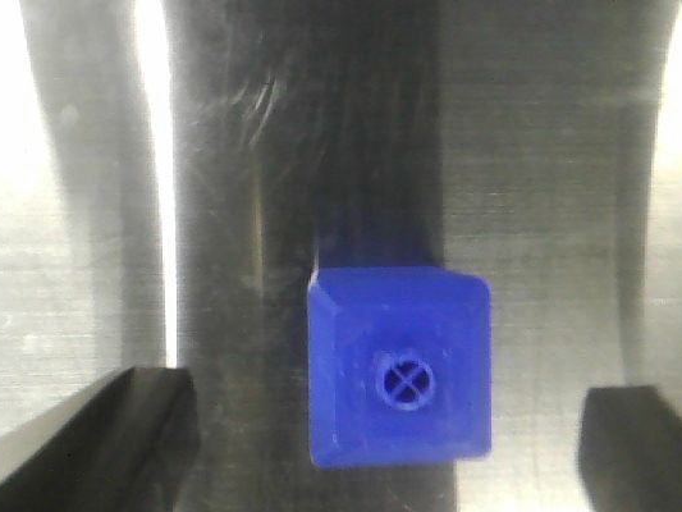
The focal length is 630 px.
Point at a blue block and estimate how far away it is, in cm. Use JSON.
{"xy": [398, 333], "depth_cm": 14.5}
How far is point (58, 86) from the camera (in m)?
0.197
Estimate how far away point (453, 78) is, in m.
0.210
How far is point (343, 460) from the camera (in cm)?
15.8
